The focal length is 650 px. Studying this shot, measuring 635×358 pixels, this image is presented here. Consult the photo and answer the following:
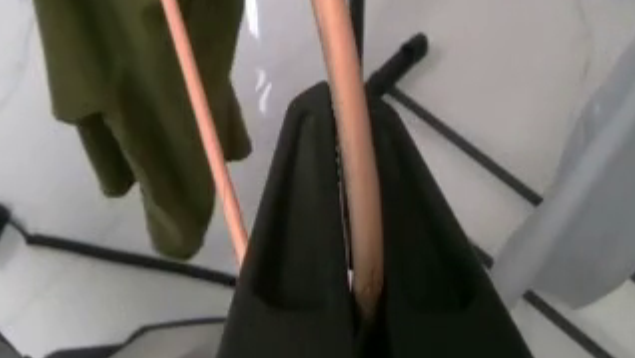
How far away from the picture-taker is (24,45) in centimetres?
130.7

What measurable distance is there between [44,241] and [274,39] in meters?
0.59

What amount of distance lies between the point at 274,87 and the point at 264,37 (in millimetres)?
122

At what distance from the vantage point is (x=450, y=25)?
51.77 inches

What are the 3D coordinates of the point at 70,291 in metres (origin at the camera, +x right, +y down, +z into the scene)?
(-0.435, 0.196, 1.131)

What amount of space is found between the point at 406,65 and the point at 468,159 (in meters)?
0.22

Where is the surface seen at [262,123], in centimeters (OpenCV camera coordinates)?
(-10.8, -11.0, 124.3)

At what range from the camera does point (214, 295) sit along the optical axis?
3.636 ft

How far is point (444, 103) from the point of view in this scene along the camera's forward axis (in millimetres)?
1248

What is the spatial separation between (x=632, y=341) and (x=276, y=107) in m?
0.73

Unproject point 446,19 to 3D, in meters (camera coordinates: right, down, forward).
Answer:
(0.263, -0.330, 1.322)

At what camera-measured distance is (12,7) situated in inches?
52.85

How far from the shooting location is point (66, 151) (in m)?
1.22

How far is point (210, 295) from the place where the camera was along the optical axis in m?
1.11

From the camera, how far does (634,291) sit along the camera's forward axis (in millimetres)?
1095

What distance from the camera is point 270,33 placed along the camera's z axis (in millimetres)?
1322
